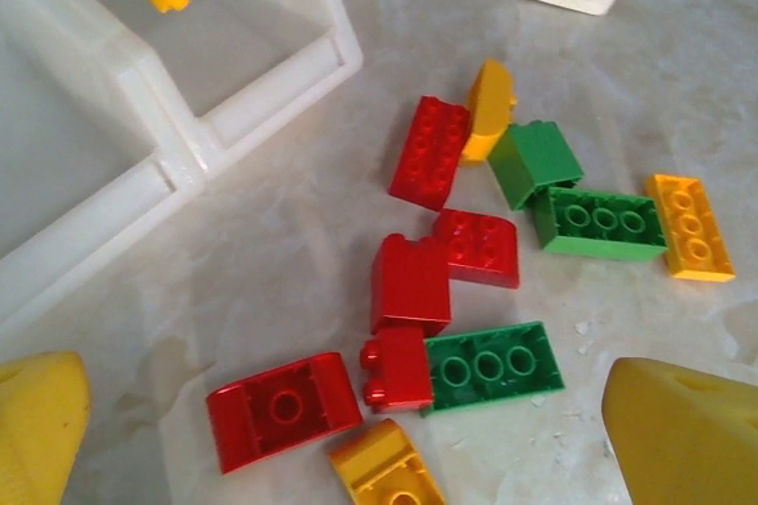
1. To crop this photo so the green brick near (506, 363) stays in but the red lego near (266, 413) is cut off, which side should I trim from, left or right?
left
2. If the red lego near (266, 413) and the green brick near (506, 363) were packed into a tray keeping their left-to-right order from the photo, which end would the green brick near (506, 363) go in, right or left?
right
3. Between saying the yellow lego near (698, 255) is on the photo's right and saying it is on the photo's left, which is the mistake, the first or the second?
the second
